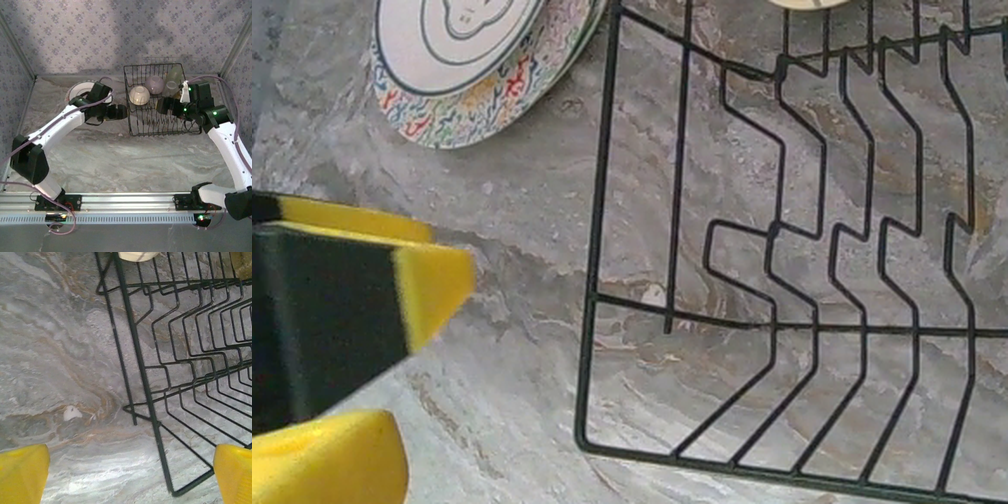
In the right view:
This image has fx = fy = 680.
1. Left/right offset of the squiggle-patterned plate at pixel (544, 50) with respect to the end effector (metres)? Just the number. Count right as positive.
-0.134
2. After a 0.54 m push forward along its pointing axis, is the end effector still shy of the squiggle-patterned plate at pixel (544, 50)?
No
